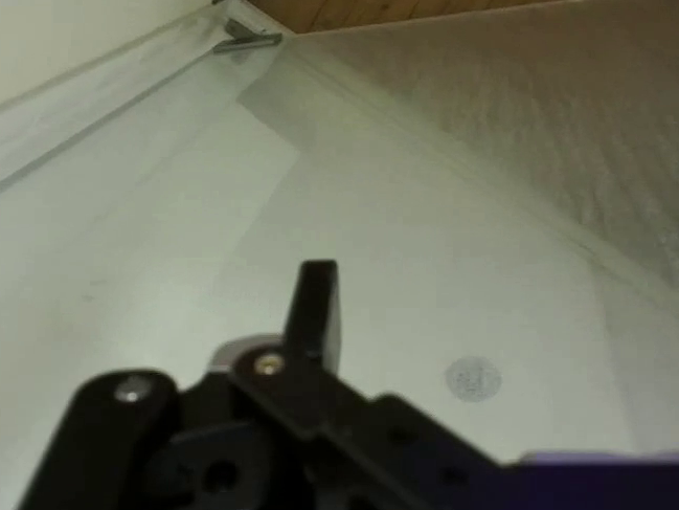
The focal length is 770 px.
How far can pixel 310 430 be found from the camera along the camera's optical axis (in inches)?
3.87

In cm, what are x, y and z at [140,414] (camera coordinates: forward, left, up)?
(10.7, 2.6, -2.1)

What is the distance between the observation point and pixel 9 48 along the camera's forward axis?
24.53 inches

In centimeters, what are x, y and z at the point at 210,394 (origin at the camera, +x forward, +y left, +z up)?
(12.0, 1.9, -2.1)

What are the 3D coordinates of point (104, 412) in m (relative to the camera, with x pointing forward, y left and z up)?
(0.108, 0.031, -0.021)

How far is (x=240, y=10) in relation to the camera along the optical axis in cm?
118.1

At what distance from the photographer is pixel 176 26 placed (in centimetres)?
101.7

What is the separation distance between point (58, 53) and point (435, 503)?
2.360ft

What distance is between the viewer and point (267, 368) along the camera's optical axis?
0.116m

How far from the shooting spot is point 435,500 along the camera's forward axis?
82 millimetres

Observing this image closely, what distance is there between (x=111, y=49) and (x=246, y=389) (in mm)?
800

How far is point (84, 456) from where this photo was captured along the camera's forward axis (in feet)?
0.327

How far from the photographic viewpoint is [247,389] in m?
0.112

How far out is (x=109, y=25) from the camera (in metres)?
0.795
